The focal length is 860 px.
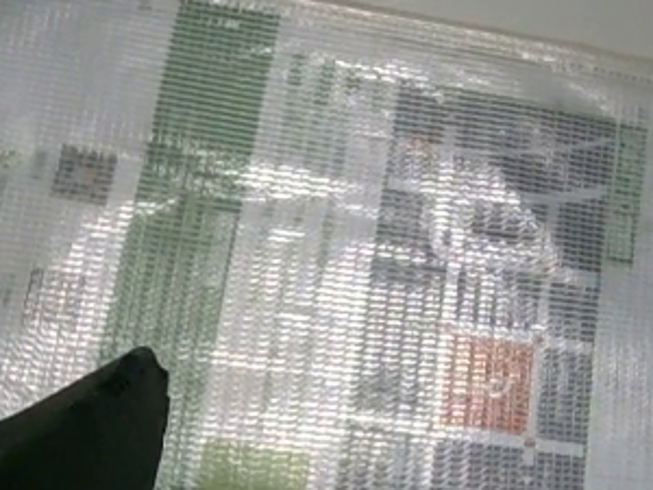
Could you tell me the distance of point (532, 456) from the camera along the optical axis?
1.016 ft

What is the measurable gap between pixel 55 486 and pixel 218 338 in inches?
7.91

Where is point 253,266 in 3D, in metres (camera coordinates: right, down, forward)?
(-0.025, 0.008, 0.316)

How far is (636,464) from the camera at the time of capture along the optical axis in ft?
1.024

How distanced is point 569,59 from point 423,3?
65 mm

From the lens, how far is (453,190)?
12.91 inches

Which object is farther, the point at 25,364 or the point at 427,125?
the point at 427,125

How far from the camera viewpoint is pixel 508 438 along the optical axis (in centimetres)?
31.0

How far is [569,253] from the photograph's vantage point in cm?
32.7

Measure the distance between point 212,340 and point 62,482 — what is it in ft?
0.654

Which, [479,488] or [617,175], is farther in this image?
[617,175]

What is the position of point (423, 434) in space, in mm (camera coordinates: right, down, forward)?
(35, 68, 308)

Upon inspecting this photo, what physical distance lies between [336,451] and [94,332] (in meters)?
0.094

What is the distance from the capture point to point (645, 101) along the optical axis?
0.343 m

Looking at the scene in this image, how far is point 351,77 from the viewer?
0.335 meters

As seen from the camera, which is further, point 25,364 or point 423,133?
point 423,133

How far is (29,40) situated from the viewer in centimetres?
32.9
